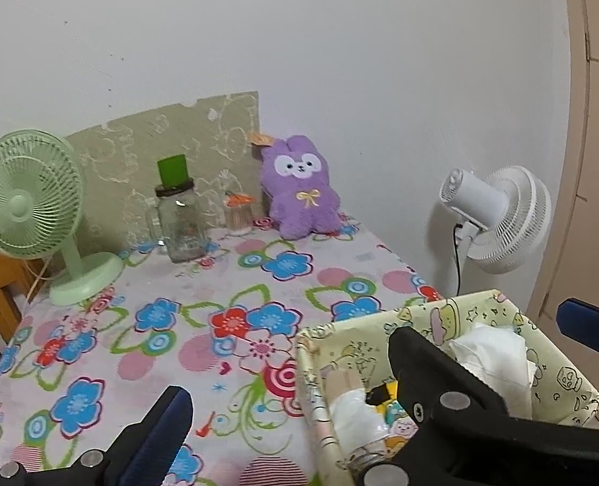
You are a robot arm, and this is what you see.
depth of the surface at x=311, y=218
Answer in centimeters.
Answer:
The camera is 62.3 centimeters from the surface at x=311, y=218.
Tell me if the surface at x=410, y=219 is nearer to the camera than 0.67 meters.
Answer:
no
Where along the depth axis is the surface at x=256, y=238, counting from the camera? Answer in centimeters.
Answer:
Around 65.1 centimeters.
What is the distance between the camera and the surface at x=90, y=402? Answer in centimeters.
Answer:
Depth: 30.0 centimeters.
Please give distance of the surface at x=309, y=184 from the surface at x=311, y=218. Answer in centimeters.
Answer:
Estimated: 6.7 centimeters.
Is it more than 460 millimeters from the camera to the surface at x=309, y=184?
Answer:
yes
